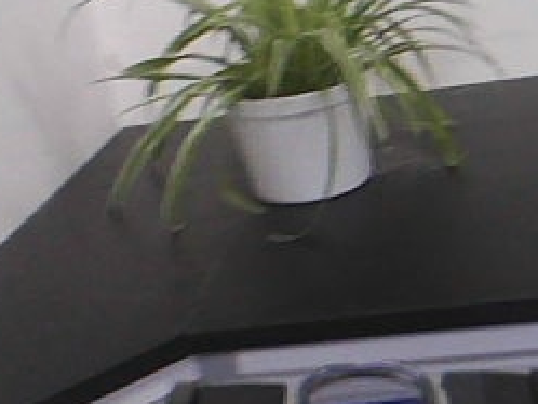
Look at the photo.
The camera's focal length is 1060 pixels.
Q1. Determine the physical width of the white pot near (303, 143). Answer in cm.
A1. Close to 14.0 cm.

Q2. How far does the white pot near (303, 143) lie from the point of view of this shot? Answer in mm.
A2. 1159 mm.

